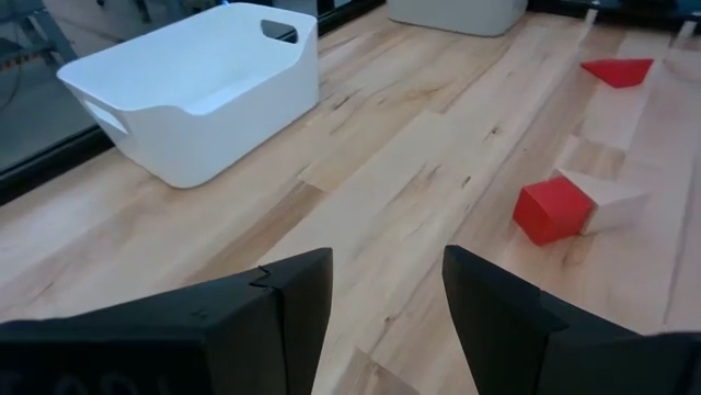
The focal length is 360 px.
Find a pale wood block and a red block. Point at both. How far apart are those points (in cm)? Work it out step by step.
Pale wood block: at (619, 199), depth ≈ 21.9 cm
Red block: at (553, 206), depth ≈ 21.9 cm
Offset in the image plane ≈ 4.1 cm
Depth offset = 21.9 − 21.9 = 0.0 cm
Total distance = √(offset in the image plane² + depth offset²) = √(4.1² + 0.0²) = 4.1 cm
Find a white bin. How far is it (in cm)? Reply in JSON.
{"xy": [195, 89], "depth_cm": 39.6}
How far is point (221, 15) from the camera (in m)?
0.386
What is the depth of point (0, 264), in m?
0.257
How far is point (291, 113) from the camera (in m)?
0.355
